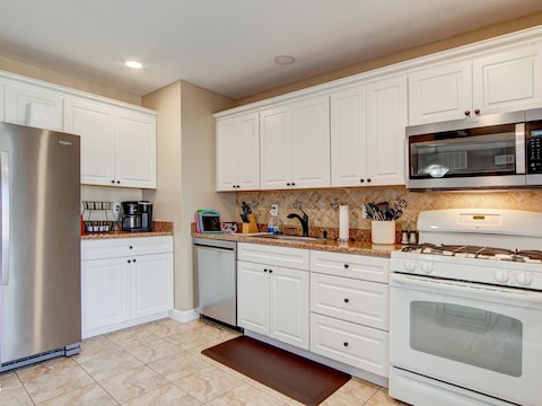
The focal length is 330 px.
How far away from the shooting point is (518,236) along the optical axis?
2235mm

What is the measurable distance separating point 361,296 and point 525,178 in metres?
1.25

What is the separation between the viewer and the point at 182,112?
357cm

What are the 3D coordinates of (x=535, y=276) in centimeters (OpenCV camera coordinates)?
(137, 38, 173)

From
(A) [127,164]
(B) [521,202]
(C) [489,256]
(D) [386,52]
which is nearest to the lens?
(C) [489,256]

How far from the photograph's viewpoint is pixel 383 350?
88.9 inches

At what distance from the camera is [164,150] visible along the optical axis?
3.74m

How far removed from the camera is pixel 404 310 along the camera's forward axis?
214 centimetres

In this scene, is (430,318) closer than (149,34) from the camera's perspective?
Yes

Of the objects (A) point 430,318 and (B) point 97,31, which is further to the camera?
(B) point 97,31

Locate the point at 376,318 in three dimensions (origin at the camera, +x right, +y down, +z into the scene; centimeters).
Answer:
(72, 80, 230)

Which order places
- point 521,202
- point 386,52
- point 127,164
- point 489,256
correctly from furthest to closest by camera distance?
point 127,164 → point 386,52 → point 521,202 → point 489,256

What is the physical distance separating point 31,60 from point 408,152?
3.45 m

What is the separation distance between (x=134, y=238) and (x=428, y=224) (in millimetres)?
2711

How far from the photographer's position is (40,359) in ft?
8.61

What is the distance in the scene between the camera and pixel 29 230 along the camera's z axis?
8.27 ft

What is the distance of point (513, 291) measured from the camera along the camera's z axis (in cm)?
177

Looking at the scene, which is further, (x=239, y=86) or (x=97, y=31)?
(x=239, y=86)

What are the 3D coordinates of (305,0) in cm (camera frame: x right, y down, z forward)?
(23, -135, 221)

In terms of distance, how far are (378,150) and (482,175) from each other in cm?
74

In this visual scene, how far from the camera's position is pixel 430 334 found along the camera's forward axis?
2054 millimetres

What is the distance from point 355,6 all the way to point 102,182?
278 centimetres

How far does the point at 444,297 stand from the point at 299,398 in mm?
1119
